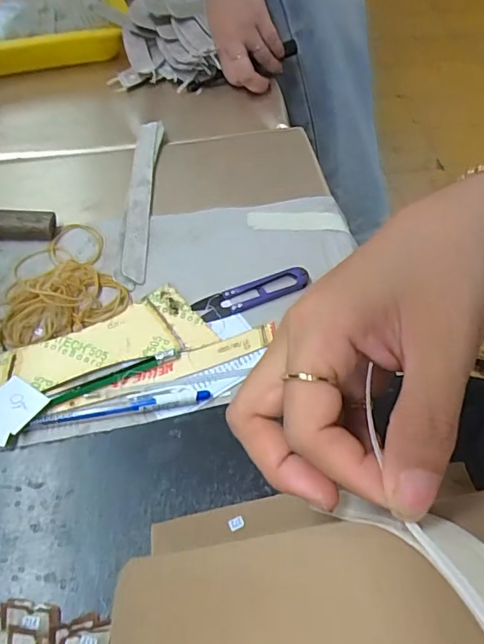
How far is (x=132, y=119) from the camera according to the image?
50.6 centimetres

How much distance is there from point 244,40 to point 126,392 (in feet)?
1.257

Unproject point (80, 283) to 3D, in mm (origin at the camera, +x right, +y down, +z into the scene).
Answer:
(-127, -30, 386)

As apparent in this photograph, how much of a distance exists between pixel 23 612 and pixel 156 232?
0.289 m

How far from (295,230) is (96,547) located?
0.292m

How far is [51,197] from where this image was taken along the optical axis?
0.450m

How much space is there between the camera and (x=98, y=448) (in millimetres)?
280

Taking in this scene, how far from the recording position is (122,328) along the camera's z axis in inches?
14.56

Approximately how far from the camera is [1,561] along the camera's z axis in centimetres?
24.9

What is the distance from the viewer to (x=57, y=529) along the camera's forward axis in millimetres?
258

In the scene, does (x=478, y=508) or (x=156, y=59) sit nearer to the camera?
(x=478, y=508)

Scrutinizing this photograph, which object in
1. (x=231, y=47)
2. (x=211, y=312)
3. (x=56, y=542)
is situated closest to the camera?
(x=56, y=542)

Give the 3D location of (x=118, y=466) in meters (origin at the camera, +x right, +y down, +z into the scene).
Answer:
(-0.069, 0.081, 0.275)

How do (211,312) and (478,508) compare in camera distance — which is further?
(211,312)

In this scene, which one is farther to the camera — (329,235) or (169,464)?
(329,235)

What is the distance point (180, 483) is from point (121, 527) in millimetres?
38

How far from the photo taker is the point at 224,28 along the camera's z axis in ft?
1.673

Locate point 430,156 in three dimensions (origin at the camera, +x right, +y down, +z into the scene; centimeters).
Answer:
(64.0, -56.4, 167.6)

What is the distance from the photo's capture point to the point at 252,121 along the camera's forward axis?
0.512 meters

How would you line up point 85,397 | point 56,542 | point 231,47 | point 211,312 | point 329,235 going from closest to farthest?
1. point 56,542
2. point 85,397
3. point 211,312
4. point 329,235
5. point 231,47

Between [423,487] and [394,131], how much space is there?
5.505 feet

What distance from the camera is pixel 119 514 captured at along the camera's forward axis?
0.263m

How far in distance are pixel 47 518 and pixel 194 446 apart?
0.085 m
